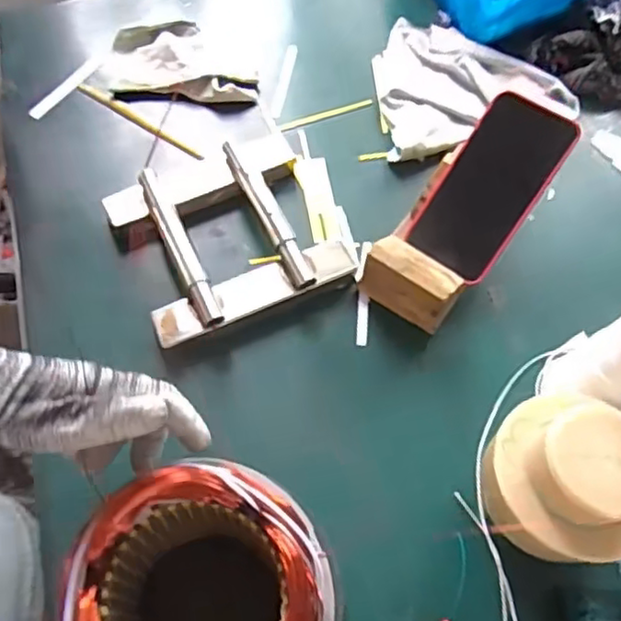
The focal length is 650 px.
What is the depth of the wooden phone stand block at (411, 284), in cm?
58.7
